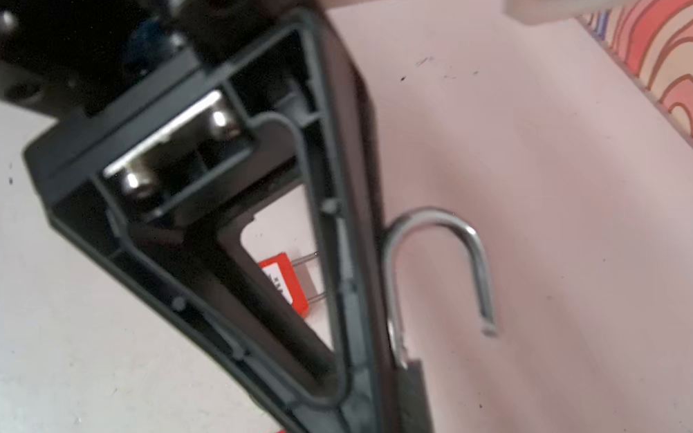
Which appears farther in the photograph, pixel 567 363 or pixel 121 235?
pixel 567 363

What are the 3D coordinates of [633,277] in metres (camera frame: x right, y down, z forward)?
(0.222, 0.044, 0.356)

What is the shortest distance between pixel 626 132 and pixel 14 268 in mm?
503

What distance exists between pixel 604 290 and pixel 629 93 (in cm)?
22.7

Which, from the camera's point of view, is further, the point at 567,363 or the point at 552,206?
the point at 552,206

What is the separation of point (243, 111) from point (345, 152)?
0.070 feet

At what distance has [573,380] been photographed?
1.010ft

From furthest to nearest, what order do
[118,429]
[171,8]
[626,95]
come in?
[626,95]
[118,429]
[171,8]

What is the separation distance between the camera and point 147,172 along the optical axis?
97 mm

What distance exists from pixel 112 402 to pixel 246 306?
7.96 inches

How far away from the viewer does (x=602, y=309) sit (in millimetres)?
338

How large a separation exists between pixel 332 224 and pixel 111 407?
23.0 cm

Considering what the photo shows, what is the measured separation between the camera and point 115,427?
0.840 feet

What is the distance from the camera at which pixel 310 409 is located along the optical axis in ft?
0.318

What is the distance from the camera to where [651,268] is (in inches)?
14.29

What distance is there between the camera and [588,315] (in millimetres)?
334

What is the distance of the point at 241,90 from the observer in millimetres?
91

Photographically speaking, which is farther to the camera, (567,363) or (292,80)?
(567,363)

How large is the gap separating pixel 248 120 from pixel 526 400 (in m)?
0.276

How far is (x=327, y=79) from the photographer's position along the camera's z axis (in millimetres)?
87

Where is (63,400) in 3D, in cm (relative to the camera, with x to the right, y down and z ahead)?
(-15.5, 9.4, 25.9)

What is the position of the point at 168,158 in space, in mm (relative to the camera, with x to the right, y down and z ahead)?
(-37, -11, 98)

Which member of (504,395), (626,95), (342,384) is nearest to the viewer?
(342,384)
